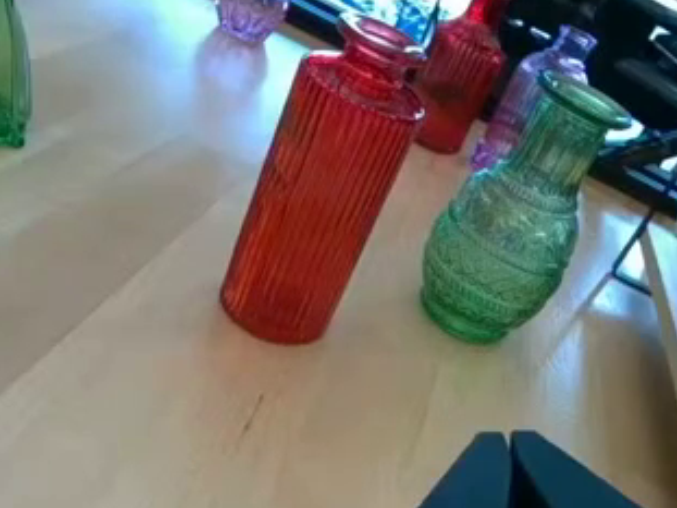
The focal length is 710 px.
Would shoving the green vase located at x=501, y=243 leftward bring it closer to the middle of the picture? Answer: yes
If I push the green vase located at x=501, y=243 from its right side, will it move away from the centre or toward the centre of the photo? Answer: toward the centre
